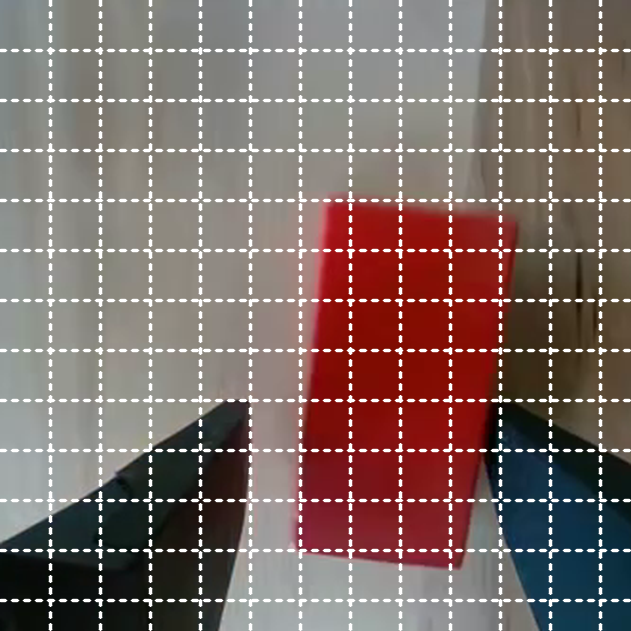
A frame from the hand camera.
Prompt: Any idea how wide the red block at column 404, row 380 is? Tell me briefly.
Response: Something like 0.028 metres.

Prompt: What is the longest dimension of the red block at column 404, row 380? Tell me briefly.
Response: 0.057 metres or so.

